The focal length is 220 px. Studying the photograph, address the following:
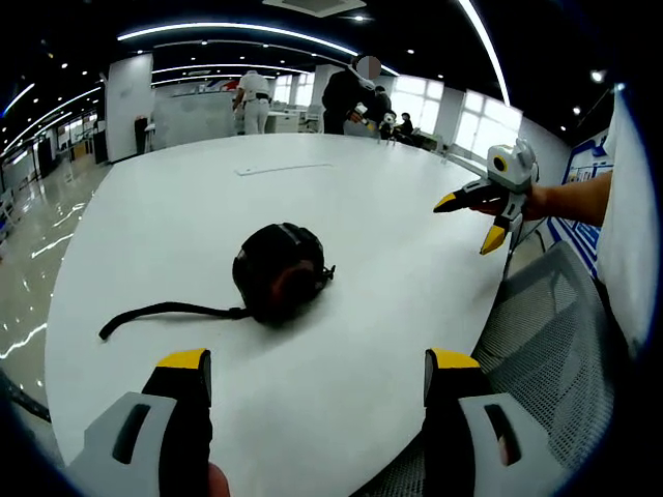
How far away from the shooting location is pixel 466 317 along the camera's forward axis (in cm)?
24.3

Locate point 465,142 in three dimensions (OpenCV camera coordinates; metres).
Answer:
(3.372, -2.663, 4.067)

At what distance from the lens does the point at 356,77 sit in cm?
118.9

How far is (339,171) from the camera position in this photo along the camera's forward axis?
0.623 meters

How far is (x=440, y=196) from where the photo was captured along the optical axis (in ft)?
2.069

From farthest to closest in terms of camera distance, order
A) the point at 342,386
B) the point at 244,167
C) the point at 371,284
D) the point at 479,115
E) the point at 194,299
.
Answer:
the point at 479,115
the point at 244,167
the point at 371,284
the point at 194,299
the point at 342,386

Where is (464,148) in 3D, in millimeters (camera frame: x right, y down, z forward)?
(3328, -2497, 4114)

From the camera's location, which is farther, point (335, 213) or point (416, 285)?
point (335, 213)

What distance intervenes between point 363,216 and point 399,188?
0.253 m

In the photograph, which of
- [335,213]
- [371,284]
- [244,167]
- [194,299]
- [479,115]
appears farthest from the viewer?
[479,115]

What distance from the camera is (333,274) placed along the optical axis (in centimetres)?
25.6

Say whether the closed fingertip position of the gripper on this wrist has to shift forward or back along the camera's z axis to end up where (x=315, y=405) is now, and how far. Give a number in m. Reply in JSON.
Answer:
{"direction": "forward", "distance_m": 0.030}

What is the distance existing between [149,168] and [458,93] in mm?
6090

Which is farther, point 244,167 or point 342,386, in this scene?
point 244,167

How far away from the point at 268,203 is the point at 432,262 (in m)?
0.309

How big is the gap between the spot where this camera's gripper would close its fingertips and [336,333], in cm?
9.4

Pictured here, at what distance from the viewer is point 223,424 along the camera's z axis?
0.116 metres

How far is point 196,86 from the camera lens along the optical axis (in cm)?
392.8

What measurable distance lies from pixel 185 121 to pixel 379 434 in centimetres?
126.1

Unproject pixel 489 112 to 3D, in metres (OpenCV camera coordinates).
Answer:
(3.824, -3.284, 3.284)

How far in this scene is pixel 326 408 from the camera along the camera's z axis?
0.476 ft

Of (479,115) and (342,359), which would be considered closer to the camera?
(342,359)

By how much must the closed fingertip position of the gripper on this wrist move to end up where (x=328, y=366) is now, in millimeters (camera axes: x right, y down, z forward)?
(-2, 44, 62)

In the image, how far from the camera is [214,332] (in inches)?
7.10

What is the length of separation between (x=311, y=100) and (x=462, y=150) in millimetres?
4390

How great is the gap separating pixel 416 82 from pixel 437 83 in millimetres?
608

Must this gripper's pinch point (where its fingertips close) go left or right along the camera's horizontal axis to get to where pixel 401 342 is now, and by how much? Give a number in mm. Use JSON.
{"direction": "right", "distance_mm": 74}
